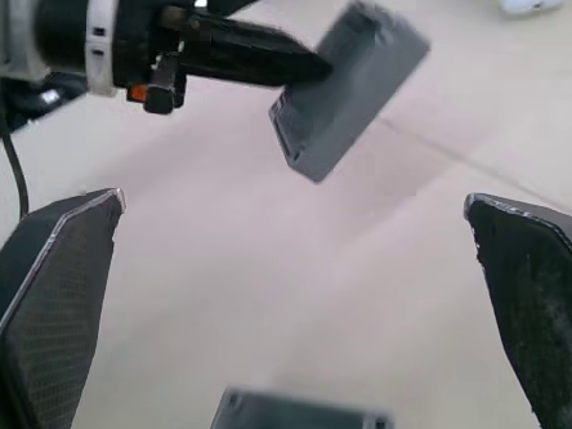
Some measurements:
Between pixel (x=479, y=214) and pixel (x=227, y=396), the one that lies farther from the camera is pixel (x=227, y=396).
The straight-line distance between pixel (x=188, y=31) and pixel (x=479, y=214) is 16.5 cm.
The camera depth at pixel (x=10, y=71) is 22.5 cm.
In this image, the depth of pixel (x=188, y=31) is roughly 21.9 cm.
The estimated distance from pixel (x=227, y=396) to pixel (x=10, y=71) is 17.7 cm.
From pixel (x=249, y=67) to pixel (x=179, y=41) it is 3.4 cm.
The depth of pixel (x=179, y=41) is 22.2 cm.
